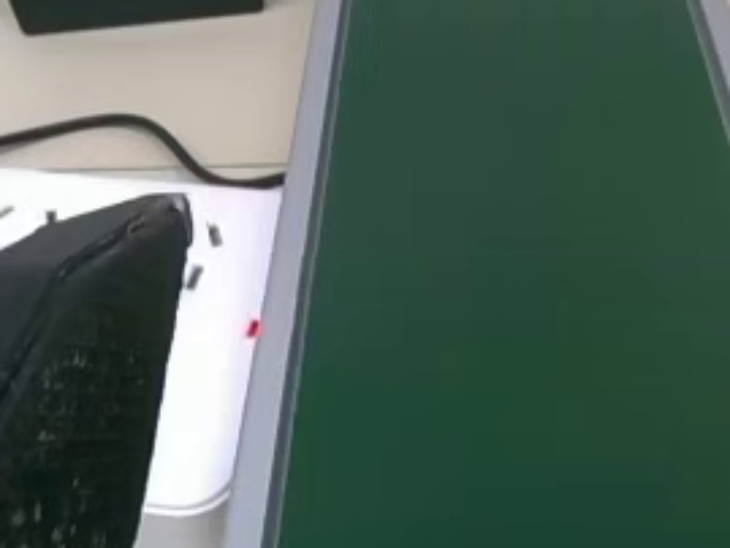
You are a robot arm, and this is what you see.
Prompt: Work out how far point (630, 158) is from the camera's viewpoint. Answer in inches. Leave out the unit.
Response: 8.1

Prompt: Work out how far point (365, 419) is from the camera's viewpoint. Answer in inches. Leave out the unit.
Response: 6.7

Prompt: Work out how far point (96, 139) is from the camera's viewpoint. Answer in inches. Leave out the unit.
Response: 13.3

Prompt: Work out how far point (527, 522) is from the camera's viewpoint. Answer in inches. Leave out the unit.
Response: 6.1

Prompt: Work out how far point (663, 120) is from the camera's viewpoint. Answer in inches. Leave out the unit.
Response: 8.3

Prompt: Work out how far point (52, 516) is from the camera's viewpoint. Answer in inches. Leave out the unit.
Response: 3.0

